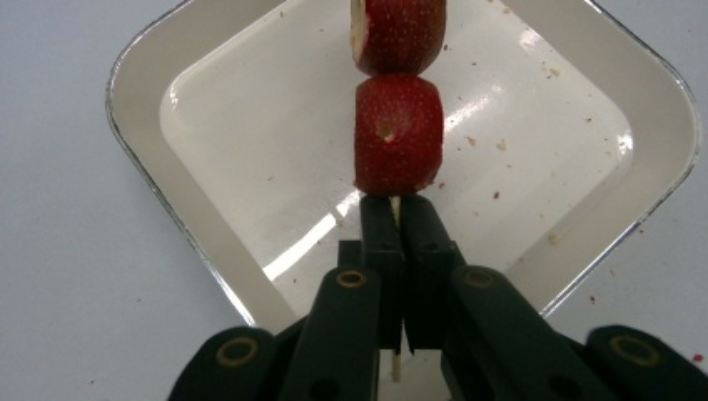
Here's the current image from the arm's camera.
camera range to the spot at pixel (655, 97) (meters) ... 0.12
distance the spot at pixel (313, 268) to the spot at pixel (25, 221) (meters) ... 0.10
estimated 3D distance, the spot at pixel (439, 381) to the spot at pixel (324, 134) (meters) ... 0.08
the spot at pixel (25, 221) depth (meters) ... 0.13
distance from the spot at pixel (229, 132) to the spot at pixel (655, 97) (meters) ... 0.15
